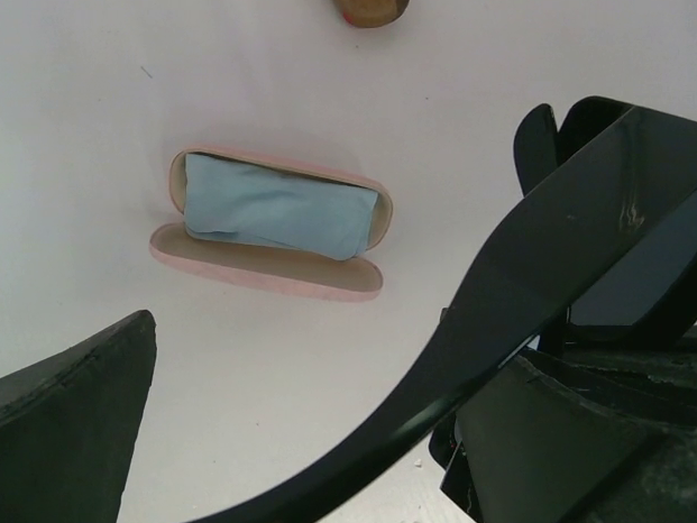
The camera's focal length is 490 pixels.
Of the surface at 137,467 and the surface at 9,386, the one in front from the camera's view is the surface at 9,386.
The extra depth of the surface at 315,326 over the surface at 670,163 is 26.7 centimetres.
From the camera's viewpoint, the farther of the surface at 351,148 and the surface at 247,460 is the surface at 351,148.
